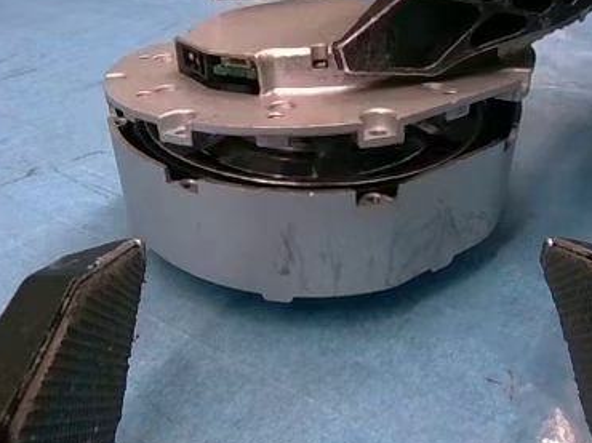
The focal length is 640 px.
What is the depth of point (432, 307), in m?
0.13
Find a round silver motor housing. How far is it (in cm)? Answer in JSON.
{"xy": [284, 240], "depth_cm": 11.8}
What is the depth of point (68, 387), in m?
0.07
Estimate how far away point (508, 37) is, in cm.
11.4
